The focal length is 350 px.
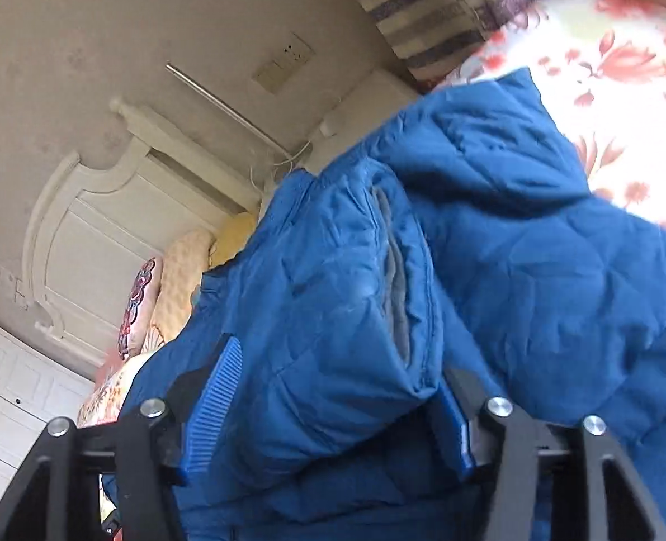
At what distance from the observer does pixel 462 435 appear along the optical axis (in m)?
0.070

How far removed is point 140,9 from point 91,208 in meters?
0.711

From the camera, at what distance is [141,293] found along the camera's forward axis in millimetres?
958

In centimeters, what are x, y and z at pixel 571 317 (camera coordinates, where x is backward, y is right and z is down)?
(-9.1, 7.7, 1.6)

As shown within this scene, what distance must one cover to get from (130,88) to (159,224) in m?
0.485

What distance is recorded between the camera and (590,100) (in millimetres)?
145

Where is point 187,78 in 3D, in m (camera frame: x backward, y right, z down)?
(-0.783, -0.401, -0.526)

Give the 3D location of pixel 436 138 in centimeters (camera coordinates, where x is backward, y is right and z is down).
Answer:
(-17.1, 5.6, -7.1)

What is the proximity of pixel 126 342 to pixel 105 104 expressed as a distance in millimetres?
754

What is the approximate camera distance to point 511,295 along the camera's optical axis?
4.37 inches

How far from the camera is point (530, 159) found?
0.128 m

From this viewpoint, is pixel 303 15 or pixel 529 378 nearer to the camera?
pixel 529 378

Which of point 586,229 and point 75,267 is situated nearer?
point 586,229

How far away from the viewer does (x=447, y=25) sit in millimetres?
489

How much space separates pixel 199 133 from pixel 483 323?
1.033 m

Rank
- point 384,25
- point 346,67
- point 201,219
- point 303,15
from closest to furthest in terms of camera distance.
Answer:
point 384,25
point 303,15
point 346,67
point 201,219

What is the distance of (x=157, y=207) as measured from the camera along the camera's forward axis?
104.6 centimetres

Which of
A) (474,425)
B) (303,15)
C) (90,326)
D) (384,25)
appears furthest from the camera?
(90,326)

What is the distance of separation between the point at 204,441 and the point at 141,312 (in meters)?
1.015

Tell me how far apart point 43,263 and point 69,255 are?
189 millimetres

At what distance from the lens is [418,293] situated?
11.5 cm

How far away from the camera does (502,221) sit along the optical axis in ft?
0.420

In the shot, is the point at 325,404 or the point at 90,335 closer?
the point at 325,404
